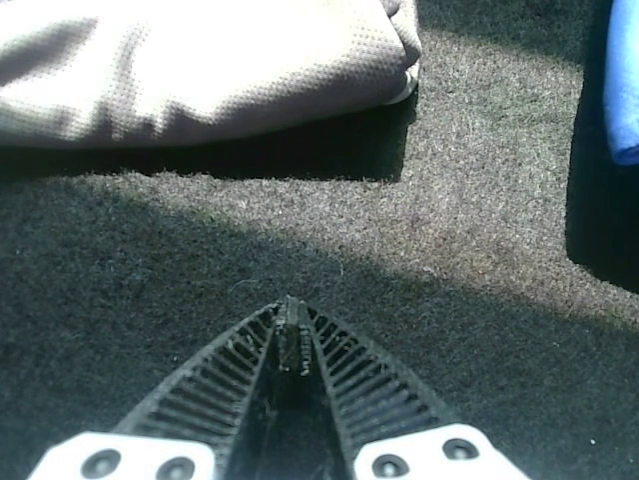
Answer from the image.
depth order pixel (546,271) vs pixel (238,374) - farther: Pixel (546,271)
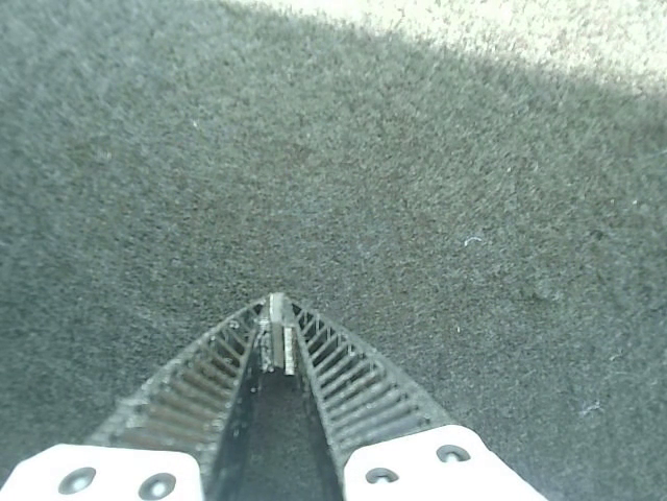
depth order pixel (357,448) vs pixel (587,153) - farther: Pixel (587,153)
